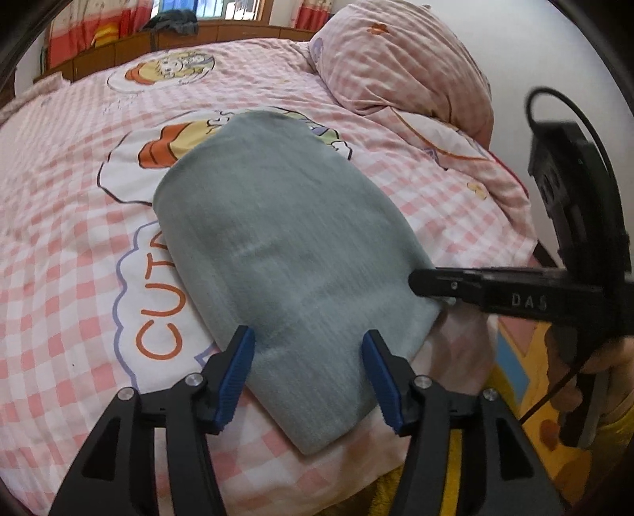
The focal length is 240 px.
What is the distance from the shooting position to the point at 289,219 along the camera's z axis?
142mm

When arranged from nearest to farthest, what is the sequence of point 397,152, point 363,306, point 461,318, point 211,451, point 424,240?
point 211,451 < point 363,306 < point 461,318 < point 424,240 < point 397,152

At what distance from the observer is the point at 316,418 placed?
0.337 ft

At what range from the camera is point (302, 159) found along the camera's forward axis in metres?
0.167

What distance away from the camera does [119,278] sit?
13.2 centimetres

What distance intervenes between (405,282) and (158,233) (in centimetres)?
18.2

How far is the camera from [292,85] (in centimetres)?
48.6

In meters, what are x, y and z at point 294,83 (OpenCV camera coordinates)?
(-0.034, -0.505, 0.509)

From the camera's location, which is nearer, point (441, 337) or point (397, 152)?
point (441, 337)

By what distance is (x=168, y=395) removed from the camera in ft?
0.213

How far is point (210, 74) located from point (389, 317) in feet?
2.452

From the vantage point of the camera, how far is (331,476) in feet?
0.337

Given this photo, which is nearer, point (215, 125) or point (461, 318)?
point (461, 318)

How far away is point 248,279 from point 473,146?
49.8 cm

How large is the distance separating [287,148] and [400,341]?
0.509 feet

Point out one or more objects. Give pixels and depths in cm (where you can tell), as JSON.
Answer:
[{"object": "pink checked bedspread", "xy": [59, 278]}, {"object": "grey-green pants", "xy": [277, 238], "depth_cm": 13.4}, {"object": "pink checked pillow", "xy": [403, 59]}, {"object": "wooden headboard", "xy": [177, 40]}]

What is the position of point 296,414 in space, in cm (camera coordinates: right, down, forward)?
(-0.5, 6.9, 10.3)

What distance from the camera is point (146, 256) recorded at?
146mm
